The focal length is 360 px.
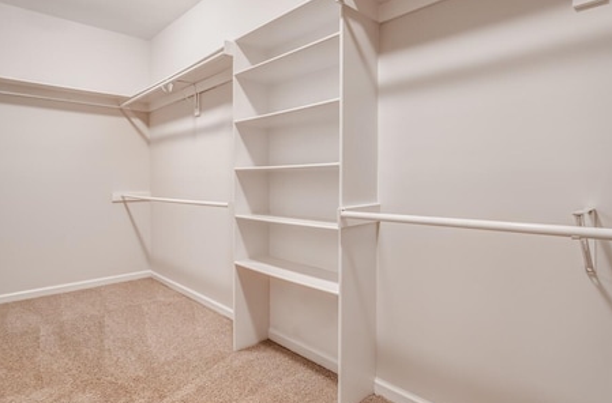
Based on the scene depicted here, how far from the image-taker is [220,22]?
2.91m

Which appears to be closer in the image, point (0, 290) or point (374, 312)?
point (374, 312)

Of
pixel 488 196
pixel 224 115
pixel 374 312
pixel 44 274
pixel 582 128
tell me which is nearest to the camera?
pixel 582 128

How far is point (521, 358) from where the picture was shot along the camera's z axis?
56.2 inches

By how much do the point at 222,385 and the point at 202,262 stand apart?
1.44 meters

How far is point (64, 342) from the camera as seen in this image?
8.26 ft

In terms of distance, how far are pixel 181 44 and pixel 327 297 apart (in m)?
2.73

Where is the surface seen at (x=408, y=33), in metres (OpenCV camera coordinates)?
(0.49, -0.81, 1.71)

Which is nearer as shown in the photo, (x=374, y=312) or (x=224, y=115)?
(x=374, y=312)

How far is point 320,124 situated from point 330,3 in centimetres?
66

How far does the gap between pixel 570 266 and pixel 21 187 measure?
4108 mm

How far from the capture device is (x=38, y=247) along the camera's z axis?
345 cm

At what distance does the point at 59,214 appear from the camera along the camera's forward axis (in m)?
3.55

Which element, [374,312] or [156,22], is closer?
[374,312]

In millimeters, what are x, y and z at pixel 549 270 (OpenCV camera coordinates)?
(889, 248, 1347)

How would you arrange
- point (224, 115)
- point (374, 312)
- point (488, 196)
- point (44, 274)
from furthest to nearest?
1. point (44, 274)
2. point (224, 115)
3. point (374, 312)
4. point (488, 196)

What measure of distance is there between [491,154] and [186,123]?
109 inches

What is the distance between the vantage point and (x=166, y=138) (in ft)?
12.3

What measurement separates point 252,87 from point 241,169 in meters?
0.55

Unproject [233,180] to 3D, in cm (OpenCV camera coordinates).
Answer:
(-47, -14, 237)

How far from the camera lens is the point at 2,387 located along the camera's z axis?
1982 mm

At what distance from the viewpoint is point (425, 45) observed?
165cm

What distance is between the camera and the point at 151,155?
13.3 ft
